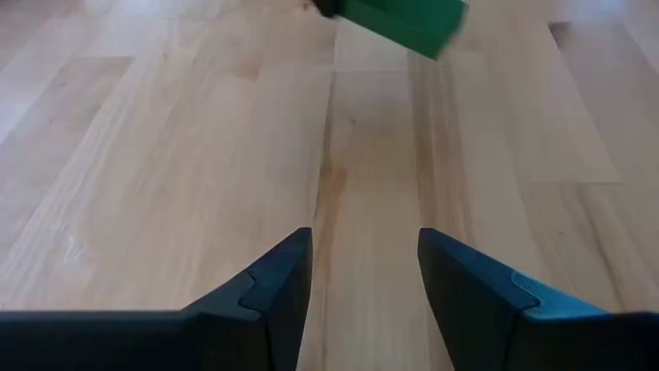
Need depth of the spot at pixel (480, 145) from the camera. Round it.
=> ~7 in
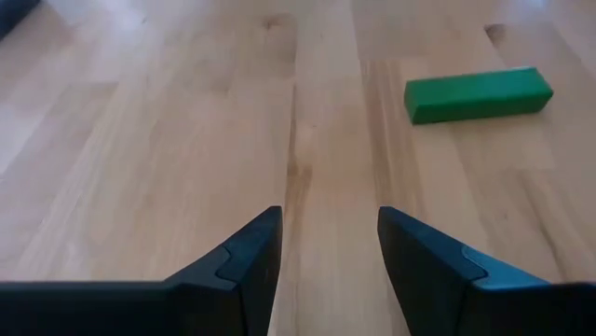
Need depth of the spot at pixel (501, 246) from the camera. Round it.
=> ~5 in
